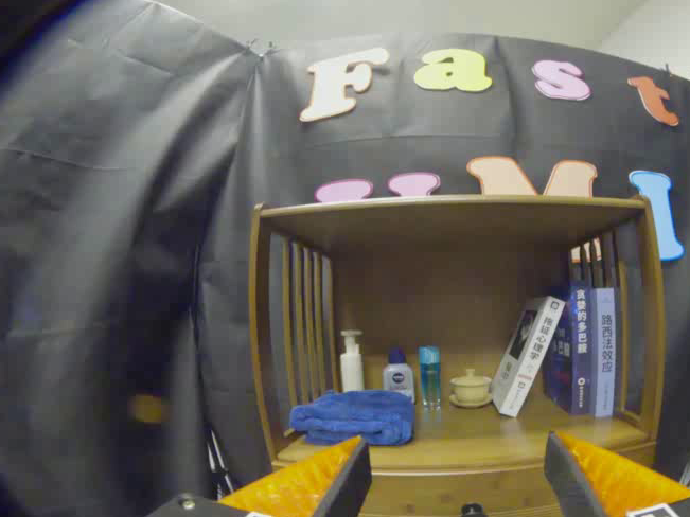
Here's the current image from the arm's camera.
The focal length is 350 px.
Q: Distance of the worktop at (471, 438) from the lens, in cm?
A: around 42.4 centimetres
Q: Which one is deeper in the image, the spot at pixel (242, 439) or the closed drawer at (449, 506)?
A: the spot at pixel (242, 439)
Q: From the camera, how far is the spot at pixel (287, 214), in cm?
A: around 48.2 centimetres
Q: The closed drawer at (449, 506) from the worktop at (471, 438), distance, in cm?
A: around 13.6 centimetres
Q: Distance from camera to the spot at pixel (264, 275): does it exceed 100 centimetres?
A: no
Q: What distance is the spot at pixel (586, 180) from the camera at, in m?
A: around 0.739 metres
